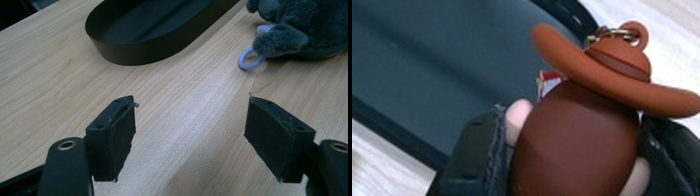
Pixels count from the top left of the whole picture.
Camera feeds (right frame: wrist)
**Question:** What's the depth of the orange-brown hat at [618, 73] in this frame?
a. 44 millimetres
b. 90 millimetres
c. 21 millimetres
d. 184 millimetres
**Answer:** b

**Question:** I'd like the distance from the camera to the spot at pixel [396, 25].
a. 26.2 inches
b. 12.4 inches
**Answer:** b

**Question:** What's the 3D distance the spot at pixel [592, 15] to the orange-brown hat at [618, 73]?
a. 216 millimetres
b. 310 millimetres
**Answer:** a

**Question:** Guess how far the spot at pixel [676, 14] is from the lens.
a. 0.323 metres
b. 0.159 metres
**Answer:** a

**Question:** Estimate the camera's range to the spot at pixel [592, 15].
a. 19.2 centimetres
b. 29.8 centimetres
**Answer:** b

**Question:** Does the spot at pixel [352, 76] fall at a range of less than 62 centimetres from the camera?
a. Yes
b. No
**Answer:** a

